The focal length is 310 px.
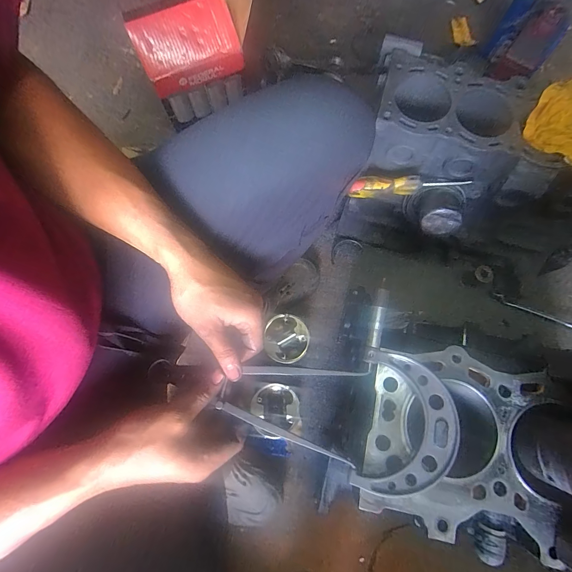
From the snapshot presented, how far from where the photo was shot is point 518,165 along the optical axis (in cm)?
44.9

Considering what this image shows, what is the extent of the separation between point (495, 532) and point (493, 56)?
88.8 cm

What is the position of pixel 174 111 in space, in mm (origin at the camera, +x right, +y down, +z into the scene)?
(-248, -388, 690)

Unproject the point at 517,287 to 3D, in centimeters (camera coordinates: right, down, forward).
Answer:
(47.8, 0.3, 64.1)

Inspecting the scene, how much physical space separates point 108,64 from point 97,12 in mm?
177

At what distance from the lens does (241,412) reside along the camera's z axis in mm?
314

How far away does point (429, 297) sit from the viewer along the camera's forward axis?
0.694 m

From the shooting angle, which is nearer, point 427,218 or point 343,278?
point 427,218

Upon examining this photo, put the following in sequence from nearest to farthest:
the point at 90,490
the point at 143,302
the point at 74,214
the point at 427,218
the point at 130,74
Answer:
the point at 90,490 → the point at 74,214 → the point at 143,302 → the point at 427,218 → the point at 130,74

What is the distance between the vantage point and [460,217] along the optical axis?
0.494m

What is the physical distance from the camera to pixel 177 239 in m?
0.284

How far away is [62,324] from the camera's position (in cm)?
24.2

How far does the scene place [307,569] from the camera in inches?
22.19

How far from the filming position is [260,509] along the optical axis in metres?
0.541

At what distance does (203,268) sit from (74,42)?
101.9 cm

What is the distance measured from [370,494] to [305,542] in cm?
39.0

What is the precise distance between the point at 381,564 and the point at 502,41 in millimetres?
1079

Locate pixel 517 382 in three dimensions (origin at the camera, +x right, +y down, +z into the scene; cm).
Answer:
(24.5, 10.3, 32.8)

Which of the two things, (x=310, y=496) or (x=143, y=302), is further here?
(x=310, y=496)

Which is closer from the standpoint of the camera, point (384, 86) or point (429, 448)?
point (429, 448)

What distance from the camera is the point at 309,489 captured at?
0.590m

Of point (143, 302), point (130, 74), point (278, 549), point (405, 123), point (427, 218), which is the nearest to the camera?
point (143, 302)

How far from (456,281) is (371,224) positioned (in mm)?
228
